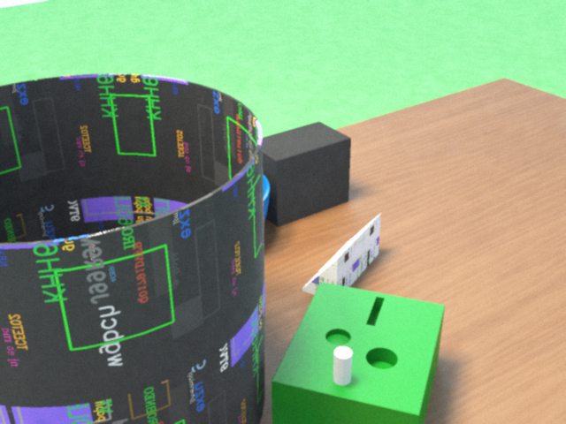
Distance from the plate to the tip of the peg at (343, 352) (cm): 2
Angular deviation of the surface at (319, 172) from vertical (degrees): 0
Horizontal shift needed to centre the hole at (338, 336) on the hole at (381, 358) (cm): 4
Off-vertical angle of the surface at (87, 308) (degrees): 0
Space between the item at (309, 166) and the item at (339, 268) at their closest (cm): 7
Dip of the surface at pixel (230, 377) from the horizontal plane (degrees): 89
